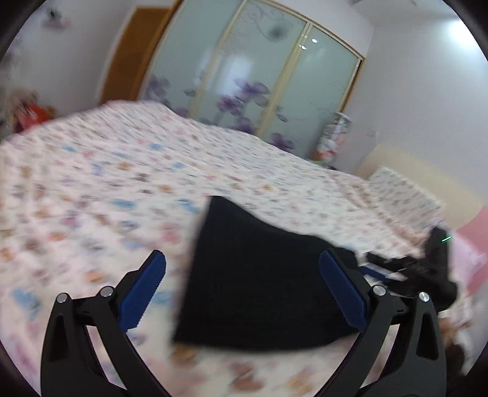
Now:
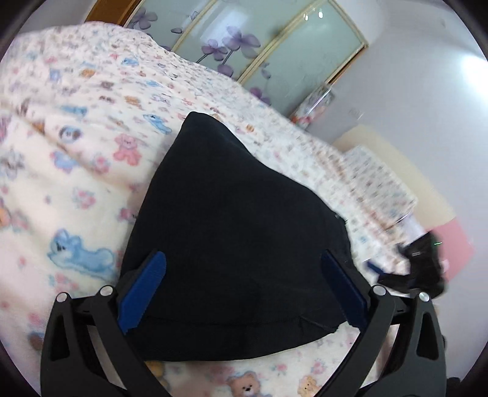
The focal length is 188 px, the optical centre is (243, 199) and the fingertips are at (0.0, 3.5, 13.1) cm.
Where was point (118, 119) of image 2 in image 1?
[158, 209]
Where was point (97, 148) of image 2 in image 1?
[150, 234]
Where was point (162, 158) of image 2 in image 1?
[194, 234]
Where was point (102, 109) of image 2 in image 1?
[144, 202]
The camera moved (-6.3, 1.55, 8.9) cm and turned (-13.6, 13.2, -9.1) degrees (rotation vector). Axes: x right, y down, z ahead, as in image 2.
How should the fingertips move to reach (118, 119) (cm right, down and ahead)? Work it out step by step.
Match in image 1: (158, 209)
Lens distortion: too large to triangulate
Depth ≈ 17.7 cm
Right of the camera ≈ -15.2 cm
Down from the camera ≈ -9.7 cm
Offset = (right, down, depth) − fingertips = (-15.2, -9.7, 17.7) − (0.0, 3.5, 13.1) = (-15.2, -13.2, 4.6) cm
If I closed now, would that point be between the fingertips? no
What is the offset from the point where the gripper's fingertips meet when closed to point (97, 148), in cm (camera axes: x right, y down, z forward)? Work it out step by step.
Match in image 1: (150, 234)
Lens distortion: too large to triangulate
Depth ≈ 12.9 cm
Right of the camera ≈ -13.3 cm
Down from the camera ≈ -4.6 cm
Offset = (right, down, depth) − fingertips = (-13.3, -4.6, 12.9) − (0.0, 3.5, 13.1) = (-13.3, -8.1, -0.2) cm
If I closed now, would that point be between the fingertips? no
